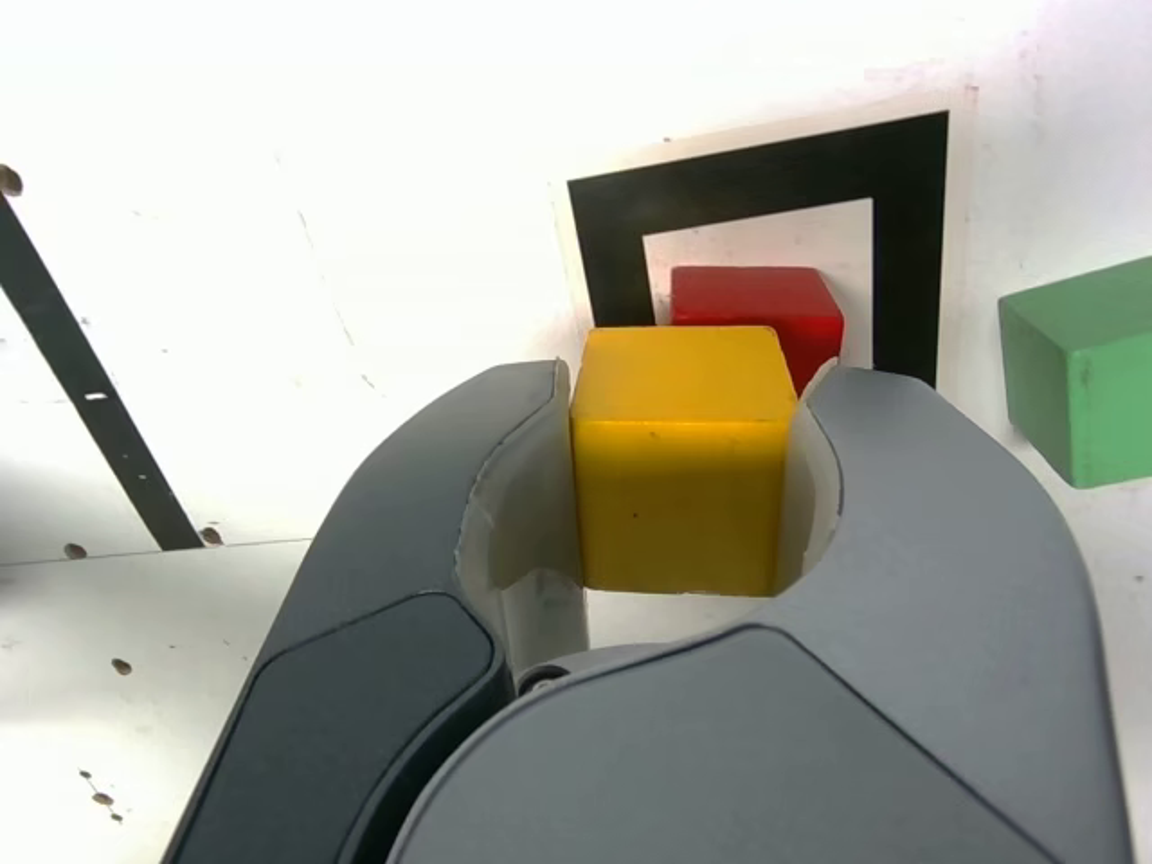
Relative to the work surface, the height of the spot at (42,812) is 0.0 cm.
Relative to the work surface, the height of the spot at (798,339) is 3.9 cm.
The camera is 20.0 cm above the work surface.
